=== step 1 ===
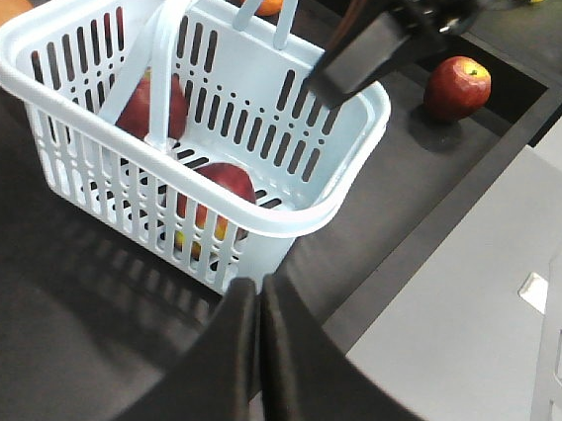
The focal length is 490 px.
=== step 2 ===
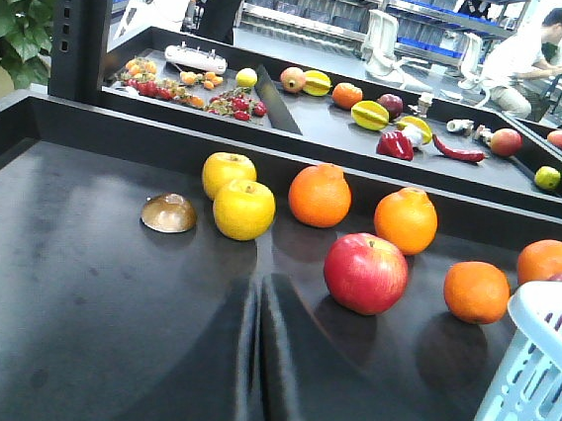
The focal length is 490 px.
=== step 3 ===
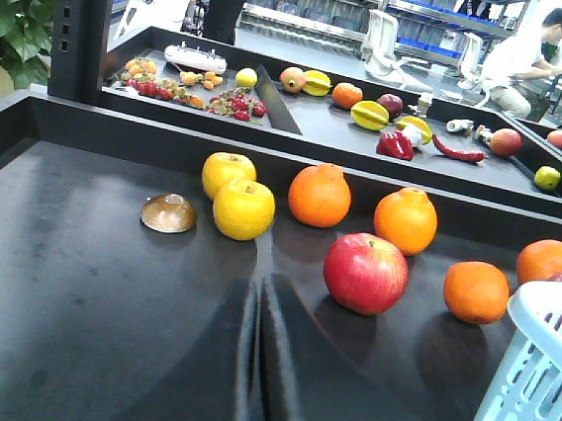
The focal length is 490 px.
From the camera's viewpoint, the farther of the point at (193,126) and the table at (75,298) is the point at (193,126).
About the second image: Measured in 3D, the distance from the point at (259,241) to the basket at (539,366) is 36.6 cm.
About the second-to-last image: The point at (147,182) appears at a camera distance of 73.4 cm.
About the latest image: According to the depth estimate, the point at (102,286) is 50.5 cm from the camera.
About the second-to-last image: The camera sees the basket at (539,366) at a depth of 38.6 cm.
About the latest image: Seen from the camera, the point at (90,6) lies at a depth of 72.6 cm.
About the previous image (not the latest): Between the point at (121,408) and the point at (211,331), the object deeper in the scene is the point at (121,408).
